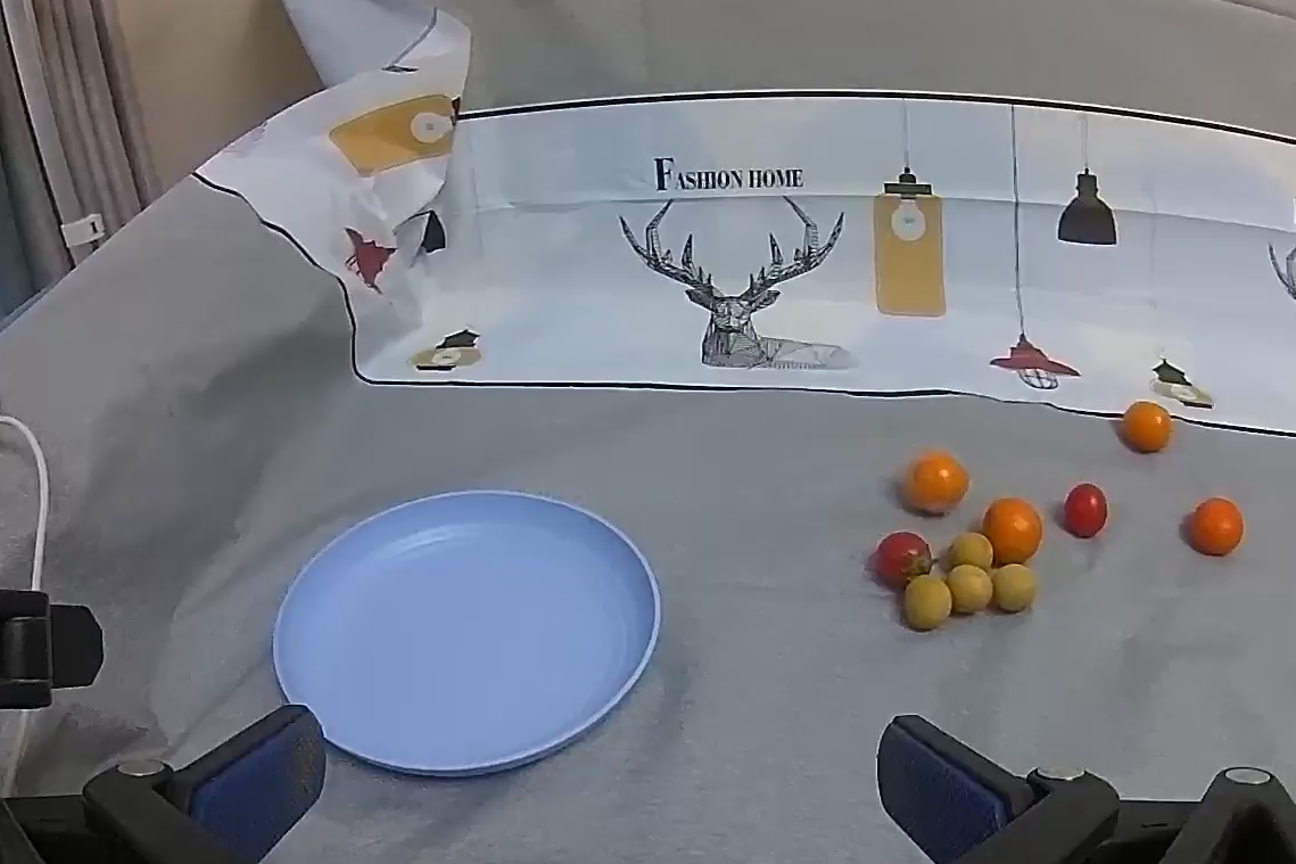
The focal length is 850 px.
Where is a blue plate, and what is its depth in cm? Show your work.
Location: (462, 632)
Endpoints: (274, 633), (658, 633)
Apparent size = 658 - 274 = 384 px
True size: about 19.4 cm
Depth = focal length * true size / apparent size = 850 * 19.4 / 384 = 42.9 cm
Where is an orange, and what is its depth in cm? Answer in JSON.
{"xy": [1012, 524], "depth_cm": 43.9}
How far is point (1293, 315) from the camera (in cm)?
57.4
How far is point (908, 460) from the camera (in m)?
0.533
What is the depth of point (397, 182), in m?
0.668
